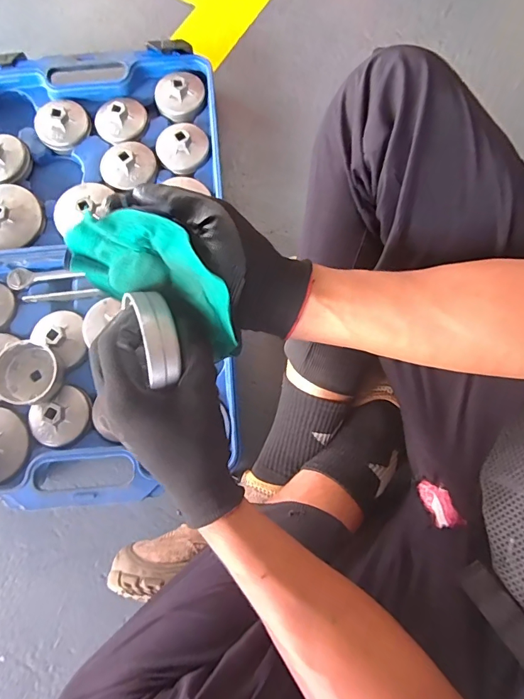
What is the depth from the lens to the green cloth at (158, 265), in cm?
30.6
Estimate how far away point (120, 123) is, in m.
0.619
